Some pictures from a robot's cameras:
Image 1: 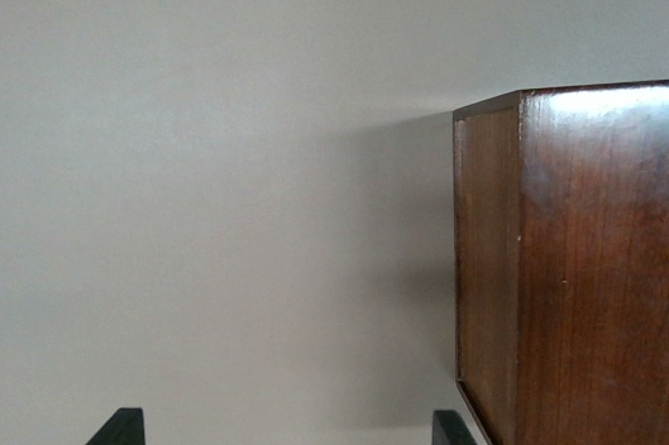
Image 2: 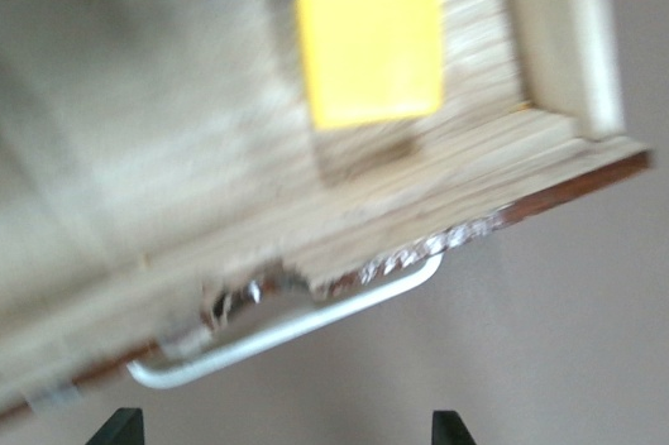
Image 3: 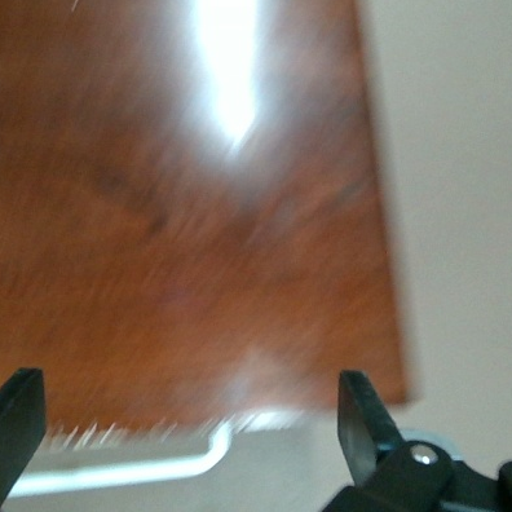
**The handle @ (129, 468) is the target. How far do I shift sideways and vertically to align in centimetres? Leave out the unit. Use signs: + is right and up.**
-4.4, -10.1

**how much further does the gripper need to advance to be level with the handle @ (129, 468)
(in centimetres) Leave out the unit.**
11.7

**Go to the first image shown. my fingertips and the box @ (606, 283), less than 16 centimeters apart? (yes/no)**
no

